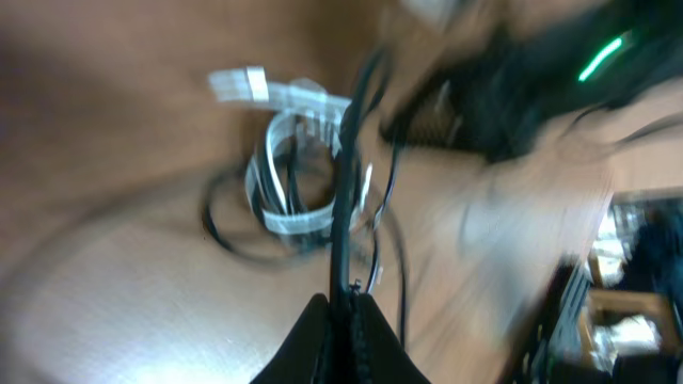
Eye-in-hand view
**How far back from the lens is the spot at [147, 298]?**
19.6 cm

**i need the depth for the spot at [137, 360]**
18.9 cm

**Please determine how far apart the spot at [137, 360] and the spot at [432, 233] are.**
27.3 cm

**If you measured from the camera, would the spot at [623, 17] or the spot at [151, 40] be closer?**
The spot at [623, 17]

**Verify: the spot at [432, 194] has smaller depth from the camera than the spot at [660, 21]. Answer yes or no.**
No

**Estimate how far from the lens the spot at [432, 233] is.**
36.1 cm

